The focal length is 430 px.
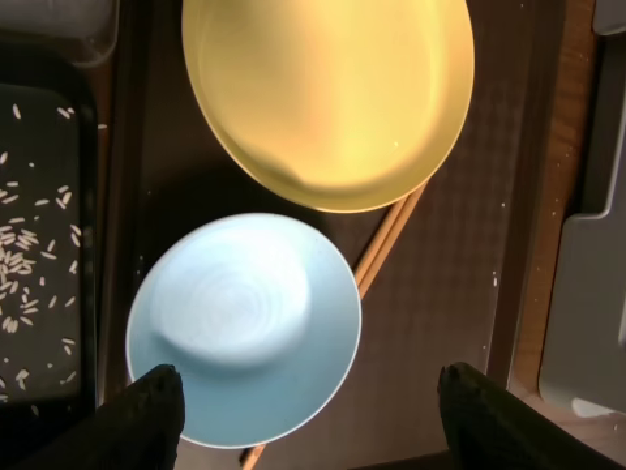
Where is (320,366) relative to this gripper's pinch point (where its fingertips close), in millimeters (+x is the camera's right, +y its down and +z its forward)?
(6, 41, 148)

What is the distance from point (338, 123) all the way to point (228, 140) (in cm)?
7.2

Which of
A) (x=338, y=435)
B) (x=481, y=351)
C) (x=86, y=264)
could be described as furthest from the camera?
(x=481, y=351)

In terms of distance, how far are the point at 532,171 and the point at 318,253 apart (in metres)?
0.211

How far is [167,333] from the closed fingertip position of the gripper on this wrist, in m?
0.162

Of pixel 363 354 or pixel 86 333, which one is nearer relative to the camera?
pixel 86 333

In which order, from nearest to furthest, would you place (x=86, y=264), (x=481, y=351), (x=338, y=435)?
(x=86, y=264)
(x=338, y=435)
(x=481, y=351)

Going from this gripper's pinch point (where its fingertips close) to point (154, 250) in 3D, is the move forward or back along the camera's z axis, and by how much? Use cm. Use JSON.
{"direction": "forward", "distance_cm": 13.4}

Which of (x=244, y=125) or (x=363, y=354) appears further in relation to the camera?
(x=363, y=354)

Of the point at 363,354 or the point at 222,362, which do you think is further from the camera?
the point at 363,354

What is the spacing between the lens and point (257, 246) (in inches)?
9.76

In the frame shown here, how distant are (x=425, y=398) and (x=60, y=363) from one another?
248mm

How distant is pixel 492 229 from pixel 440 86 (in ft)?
0.389

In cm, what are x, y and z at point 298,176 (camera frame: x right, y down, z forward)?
(-0.9, -3.5, 25.7)

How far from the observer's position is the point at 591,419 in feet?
1.348

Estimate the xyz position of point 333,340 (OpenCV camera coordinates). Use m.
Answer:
(0.012, 0.061, 0.245)

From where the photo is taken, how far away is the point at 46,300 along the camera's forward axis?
0.690 ft

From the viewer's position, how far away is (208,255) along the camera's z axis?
0.238 meters

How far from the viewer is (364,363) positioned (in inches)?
11.59

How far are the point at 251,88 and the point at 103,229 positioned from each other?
11.1 cm

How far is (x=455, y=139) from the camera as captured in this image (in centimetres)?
27.6

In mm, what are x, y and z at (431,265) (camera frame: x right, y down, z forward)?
(86, 22, 308)

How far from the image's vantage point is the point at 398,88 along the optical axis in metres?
0.277

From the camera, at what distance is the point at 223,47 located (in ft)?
0.754

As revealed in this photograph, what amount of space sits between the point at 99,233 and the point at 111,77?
0.258 feet

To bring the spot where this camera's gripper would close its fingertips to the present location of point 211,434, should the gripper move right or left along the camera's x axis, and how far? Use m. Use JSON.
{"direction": "left", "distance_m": 0.050}

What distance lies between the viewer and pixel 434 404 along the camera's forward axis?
326 mm
